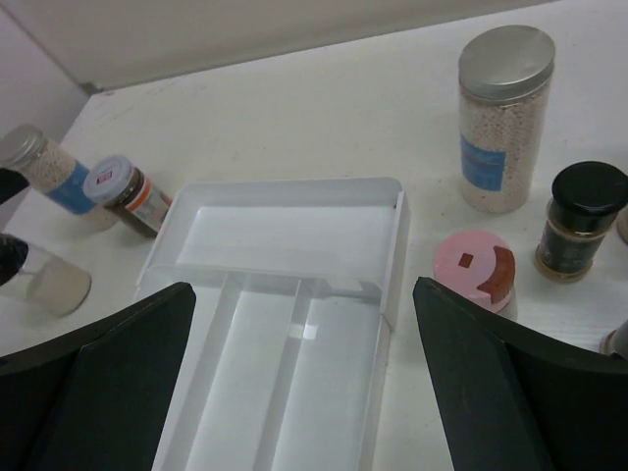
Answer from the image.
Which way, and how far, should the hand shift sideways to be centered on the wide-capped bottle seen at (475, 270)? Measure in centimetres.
10.0 cm to the right or so.
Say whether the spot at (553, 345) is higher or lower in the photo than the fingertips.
The spot at (553, 345) is lower in the photo.
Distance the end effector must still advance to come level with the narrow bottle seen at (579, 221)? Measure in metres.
0.078 m from the fingertips.
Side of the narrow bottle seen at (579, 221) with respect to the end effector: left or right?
That's right.
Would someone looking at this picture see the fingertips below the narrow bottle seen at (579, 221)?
Yes.
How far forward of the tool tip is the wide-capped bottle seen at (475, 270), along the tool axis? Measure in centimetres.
5.1 cm from the fingertips.
